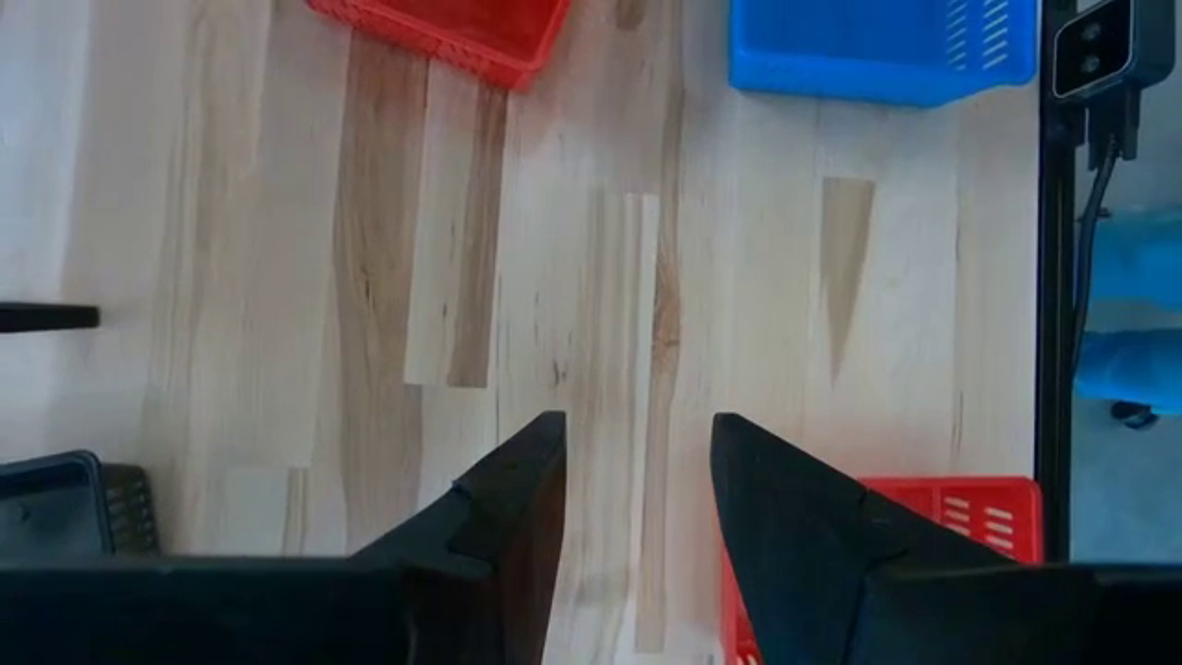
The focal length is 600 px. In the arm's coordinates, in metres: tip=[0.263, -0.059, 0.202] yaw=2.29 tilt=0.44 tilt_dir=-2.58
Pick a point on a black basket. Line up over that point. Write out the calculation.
Black basket: pixel (76, 499)
Where the gripper would land: (586, 406)
Gap right in the image ≈ -0.256 m
Gap up in the image ≈ -0.046 m
Image right, in the arm's axes = (cos(yaw), sin(yaw)) = (cos(2.29), sin(2.29)) = (-0.659, 0.752)
Image up, in the arm's axes = (-sin(yaw), cos(yaw)) = (-0.752, -0.659)
Move = gap right × image right + gap up × image up = -0.256 × (-0.659, 0.752) + (-0.046) × (-0.752, -0.659) = (0.203, -0.162) m
Goal = tip + move = (0.263, -0.059) + (0.203, -0.162) = (0.466, -0.221) m
Distance to move = √(0.203² + (-0.162)²) = 0.260 m
Lined up before the move (within 0.02 m)? 0.260 ≥ 0.02, so no
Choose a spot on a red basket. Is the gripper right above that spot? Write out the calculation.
Red basket: pixel (987, 507)
Where the gripper would land: (586, 406)
Gap right in the image ≈ 0.204 m
Gap up in the image ≈ -0.051 m
Image right, in the arm's axes = (cos(yaw), sin(yaw)) = (cos(2.29), sin(2.29)) = (-0.659, 0.752)
Image up, in the arm's axes = (-sin(yaw), cos(yaw)) = (-0.752, -0.659)
Move = gap right × image right + gap up × image up = 0.204 × (-0.659, 0.752) + (-0.051) × (-0.752, -0.659) = (-0.096, 0.187) m
Goal = tip + move = (0.263, -0.059) + (-0.096, 0.187) = (0.167, 0.128) m
Distance to move = √((-0.096)² + 0.187²) = 0.210 m
Lined up (within 0.02 m)? 0.210 ≥ 0.02, so no
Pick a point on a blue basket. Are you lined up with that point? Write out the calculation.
Blue basket: pixel (835, 39)
Where the gripper would land: (586, 406)
Gap right in the image ≈ 0.147 m
Gap up in the image ≈ 0.216 m
Image right, in the arm's axes = (cos(yaw), sin(yaw)) = (cos(2.29), sin(2.29)) = (-0.659, 0.752)
Image up, in the arm's axes = (-sin(yaw), cos(yaw)) = (-0.752, -0.659)
Move = gap right × image right + gap up × image up = 0.147 × (-0.659, 0.752) + 0.216 × (-0.752, -0.659) = (-0.259, -0.032) m
Goal = tip + move = (0.263, -0.059) + (-0.259, -0.032) = (0.004, -0.091) m
Distance to move = √((-0.259)² + (-0.032)²) = 0.261 m
Lined up (within 0.02 m)? 0.261 ≥ 0.02, so no
